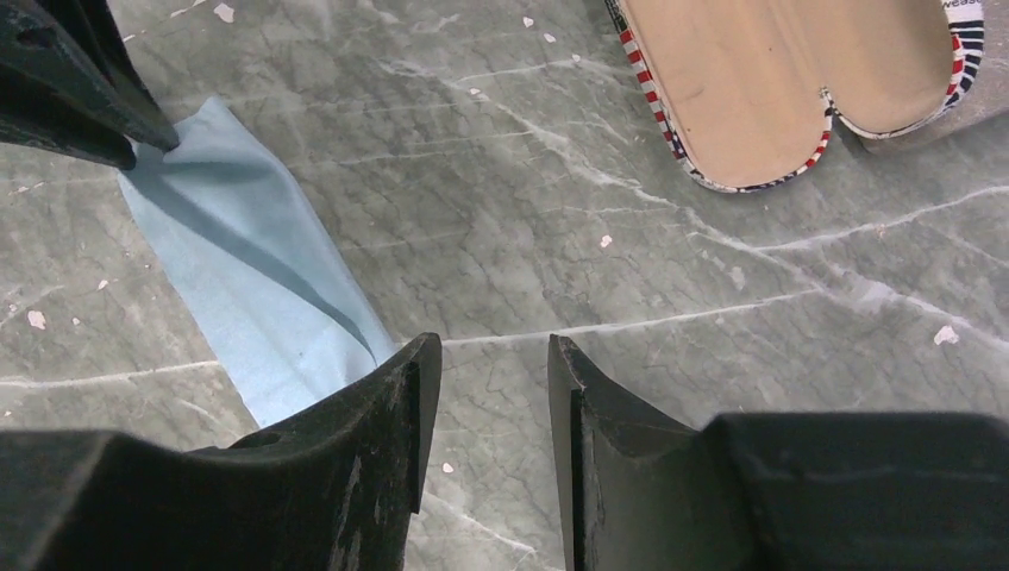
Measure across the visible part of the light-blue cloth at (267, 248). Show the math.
Physical span ~ 6.2 cm
Endpoints: (184, 299), (317, 219)
Span in the image = sqrt((317 - 184)**2 + (299 - 219)**2) = 155 px
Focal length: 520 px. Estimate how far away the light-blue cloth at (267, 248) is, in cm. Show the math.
Depth = focal length * physical span / span in the image = 520 * 6.2 / 155 = 20.8 cm
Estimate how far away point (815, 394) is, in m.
0.204
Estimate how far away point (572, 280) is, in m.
0.204
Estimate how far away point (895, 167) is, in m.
0.206
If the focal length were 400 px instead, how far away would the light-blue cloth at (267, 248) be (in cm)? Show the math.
Depth = focal length * physical span / span in the image = 400 * 6.2 / 155 = 16.0 cm
